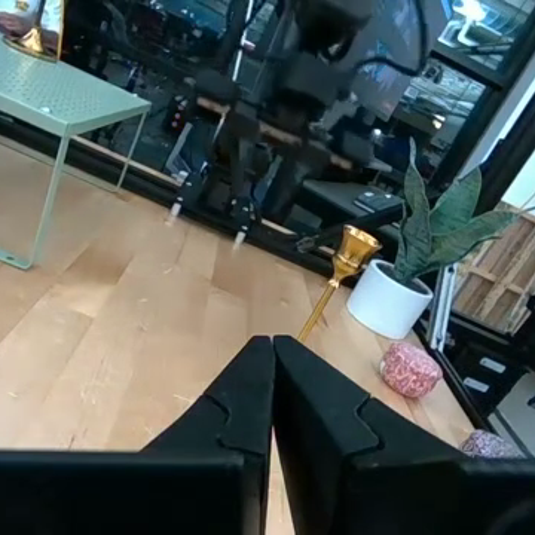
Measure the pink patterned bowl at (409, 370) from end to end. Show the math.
True size ≈ 6.0 cm
Edges: (387, 349), (428, 390)
Size in the image = √((428 − 387)² + (390 − 349)²) = 58 px
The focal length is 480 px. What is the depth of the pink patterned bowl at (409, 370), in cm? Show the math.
Distance = focal length × true size ÷ size in the image = 480 × 6.0 ÷ 58 = 49.7 cm
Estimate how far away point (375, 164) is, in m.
0.499
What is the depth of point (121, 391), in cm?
34.2
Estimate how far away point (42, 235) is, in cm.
41.9
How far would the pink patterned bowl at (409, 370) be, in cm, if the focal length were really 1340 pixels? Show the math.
Distance = focal length × true size ÷ size in the image = 1340 × 6.0 ÷ 58 = 138.6 cm
